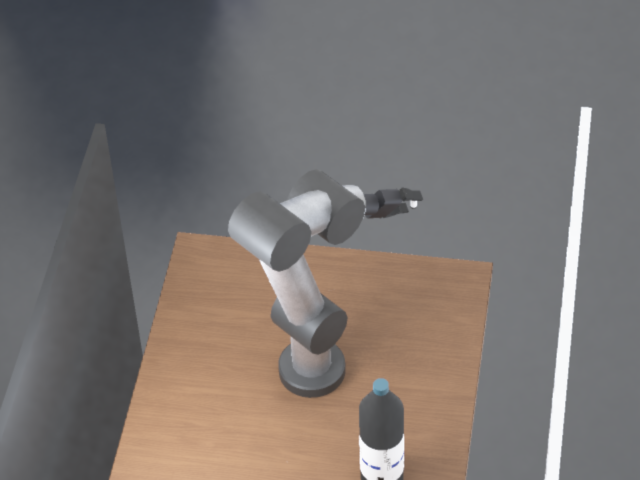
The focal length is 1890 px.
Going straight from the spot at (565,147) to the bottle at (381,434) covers two hundred twenty-six centimetres.
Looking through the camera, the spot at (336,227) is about three hundred seventy-eight centimetres away.
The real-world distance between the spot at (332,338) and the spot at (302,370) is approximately twelve centimetres.
